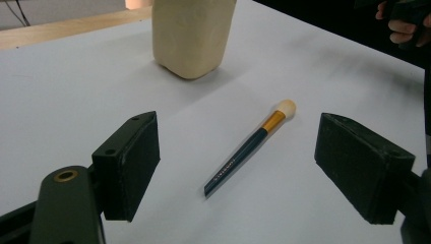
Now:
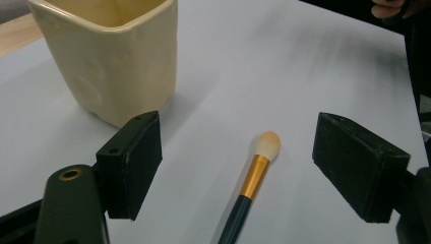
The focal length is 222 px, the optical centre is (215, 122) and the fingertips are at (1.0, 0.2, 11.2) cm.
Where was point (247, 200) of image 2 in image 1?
[264, 131]
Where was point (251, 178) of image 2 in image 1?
[270, 120]
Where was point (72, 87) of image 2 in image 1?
[156, 42]
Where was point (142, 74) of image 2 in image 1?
[207, 33]
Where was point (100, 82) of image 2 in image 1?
[179, 34]
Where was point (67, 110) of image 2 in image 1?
[143, 63]
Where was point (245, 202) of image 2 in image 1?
[262, 132]
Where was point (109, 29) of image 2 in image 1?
out of view
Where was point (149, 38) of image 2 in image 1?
[218, 9]
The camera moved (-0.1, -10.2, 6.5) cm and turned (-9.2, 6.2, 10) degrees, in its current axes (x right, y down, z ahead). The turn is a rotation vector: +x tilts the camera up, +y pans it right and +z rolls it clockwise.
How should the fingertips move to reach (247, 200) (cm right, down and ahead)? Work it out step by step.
In image 1: (264, 131)
Lens distortion: small
Corrected for the turn = (264, 131) rotated by (9.2, -6.2, -10) degrees = (237, 89)
Parallax in y = 89 - 200 = -111 px
Pixels from centre = 89 - 122 = -33 px
Depth = (focal length · move down - pixels from centre · move ahead) / parallax = (222 · (-10.2) - (-33) · 6.5) / (-111) = (-2264.4 - (-214.5)) / (-111) = -2049.9 / (-111) = 18.5 cm
Right of the camera = (x - centre x) · depth / focal length = (247 - 215) · 18.5 / 222 = 2.7 cm
Down from the camera = (y - centre y) · depth / focal length = (200 - 122) · 18.5 / 222 = 6.5 cm
Offset = (right, down, depth) - fingertips = (2.7, 6.5, 18.5) - (1.0, 0.2, 11.2) = (1.7, 6.3, 7.3) cm
Between the fingers? no
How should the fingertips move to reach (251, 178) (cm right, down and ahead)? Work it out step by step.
In image 1: (270, 120)
Lens distortion: small
Corrected for the turn = (270, 120) rotated by (9.2, -6.2, -10) degrees = (242, 77)
Parallax in y = 77 - 178 = -101 px
Pixels from centre = 77 - 122 = -45 px
Depth = (focal length · move down - pixels from centre · move ahead) / parallax = (222 · (-10.2) - (-45) · 6.5) / (-101) = (-2264.4 - (-292.5)) / (-101) = -1971.9 / (-101) = 19.5 cm
Right of the camera = (x - centre x) · depth / focal length = (251 - 215) · 19.5 / 222 = 3.2 cm
Down from the camera = (y - centre y) · depth / focal length = (178 - 122) · 19.5 / 222 = 4.9 cm
Offset = (right, down, depth) - fingertips = (3.2, 4.9, 19.5) - (1.0, 0.2, 11.2) = (2.2, 4.7, 8.3) cm
Between the fingers? no
